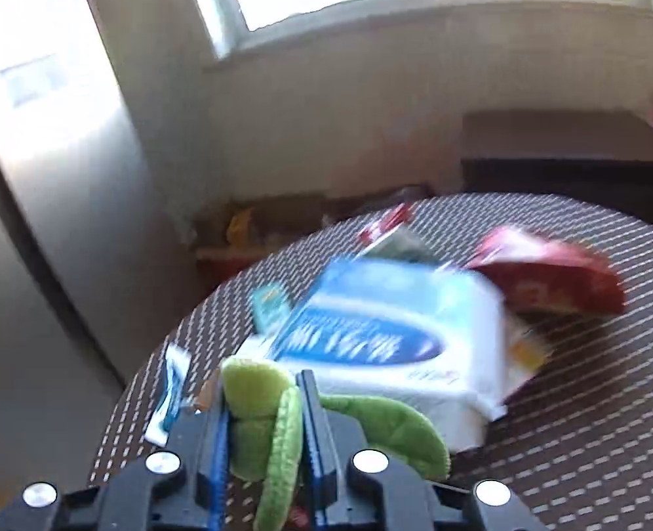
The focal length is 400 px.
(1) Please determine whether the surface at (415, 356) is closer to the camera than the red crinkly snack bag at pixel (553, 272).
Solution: yes
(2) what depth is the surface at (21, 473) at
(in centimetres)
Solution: 64.9 centimeters
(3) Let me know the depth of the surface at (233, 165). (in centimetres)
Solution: 146.0 centimeters
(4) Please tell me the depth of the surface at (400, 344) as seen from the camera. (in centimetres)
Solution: 20.5 centimeters
